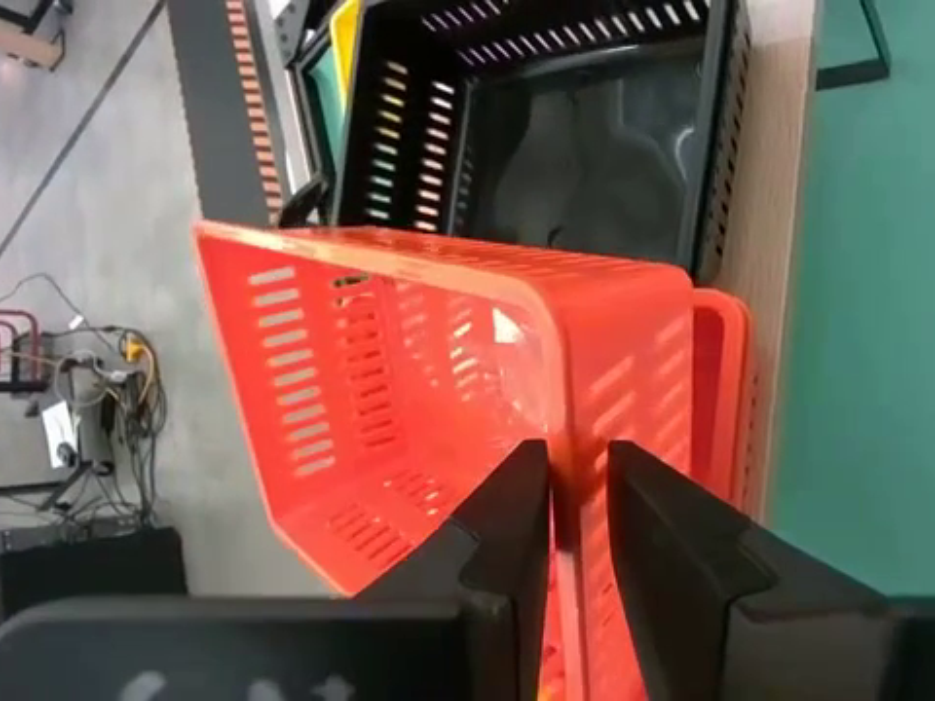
Operator: State the distance between the gripper fingertips and the black basket at column 544, row 115. (Unit: centimeters) Just the number.
Robot: 19.4
